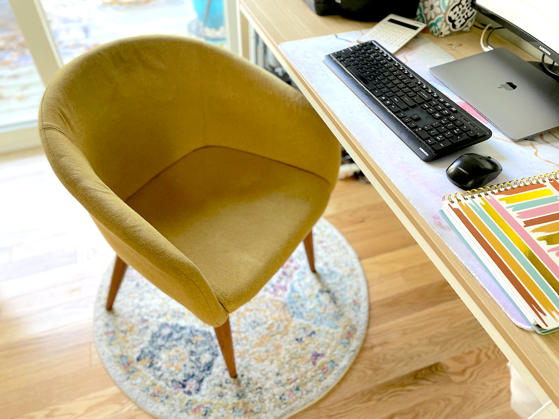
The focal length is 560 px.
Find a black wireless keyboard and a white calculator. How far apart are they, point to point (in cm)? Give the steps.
Black wireless keyboard: at (406, 101), depth ≈ 116.4 cm
White calculator: at (393, 31), depth ≈ 138.9 cm
Offset across the image ≈ 21.6 cm
Depth offset = 138.9 − 116.4 = 22.5 cm
Total distance = √(offset across the image² + depth offset²) = √(21.6² + 22.5²) = 31.2 cm
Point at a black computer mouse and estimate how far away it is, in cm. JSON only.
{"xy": [473, 171], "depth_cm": 101.7}
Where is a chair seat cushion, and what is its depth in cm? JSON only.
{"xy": [232, 215], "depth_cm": 131.8}
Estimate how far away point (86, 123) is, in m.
1.17
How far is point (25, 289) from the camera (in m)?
1.61
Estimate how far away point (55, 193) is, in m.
1.89
